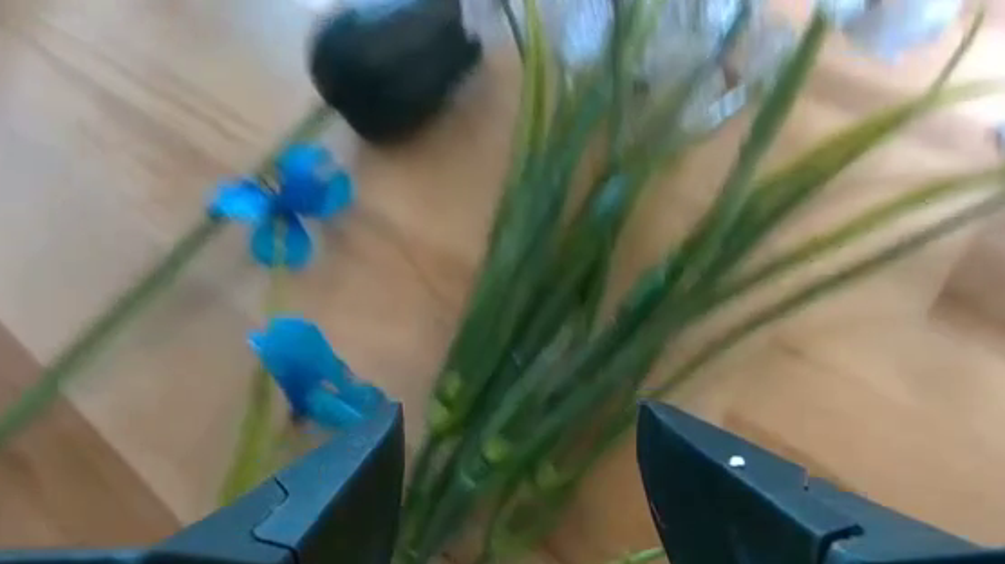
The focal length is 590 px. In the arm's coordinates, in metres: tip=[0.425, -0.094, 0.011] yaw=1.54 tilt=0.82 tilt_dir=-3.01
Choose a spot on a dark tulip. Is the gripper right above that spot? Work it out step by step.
Dark tulip: pixel (396, 53)
Going straight down, the gripper lands at: (535, 435)
Error right in the image ≈ -0.030 m
Error up in the image ≈ 0.093 m
Image right, in the arm's axes = (cos(yaw), sin(yaw)) = (cos(1.54), sin(1.54)) = (0.031, 1.000)
Image up, in the arm's axes = (-sin(yaw), cos(yaw)) = (-1.000, 0.031)
Move = error right × image right + error up × image up = -0.030 × (0.031, 1.000) + 0.093 × (-1.000, 0.031) = (-0.094, -0.027) m
Goal = tip + move = (0.425, -0.094) + (-0.094, -0.027) = (0.331, -0.121) m
Length of the move = √((-0.094)² + (-0.027)²) = 0.098 m
Lined up (within 0.02 m)? 0.098 ≥ 0.02, so no
